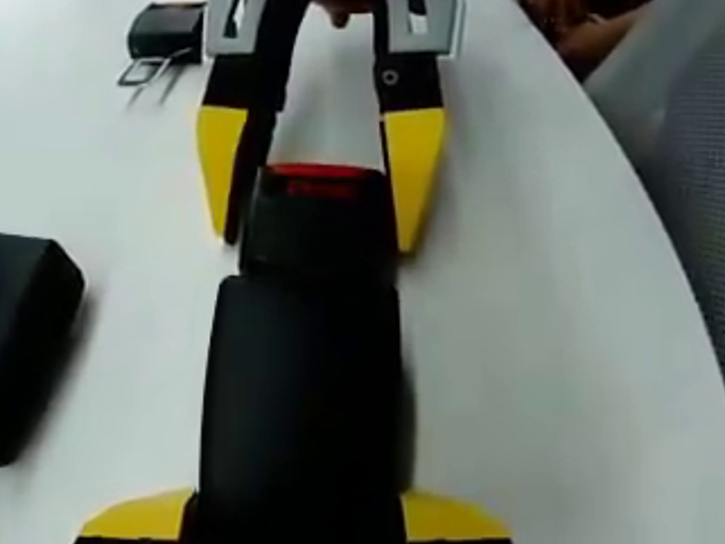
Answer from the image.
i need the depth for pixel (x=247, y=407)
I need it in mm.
It's about 110 millimetres away.
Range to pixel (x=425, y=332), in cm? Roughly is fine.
The depth is 16 centimetres.
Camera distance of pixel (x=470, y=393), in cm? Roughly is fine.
Somewhere near 15 centimetres.
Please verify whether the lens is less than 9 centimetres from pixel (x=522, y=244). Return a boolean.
false
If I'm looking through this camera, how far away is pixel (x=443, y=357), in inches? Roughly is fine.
Roughly 6 inches from the viewpoint.
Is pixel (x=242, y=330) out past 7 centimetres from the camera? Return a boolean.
true
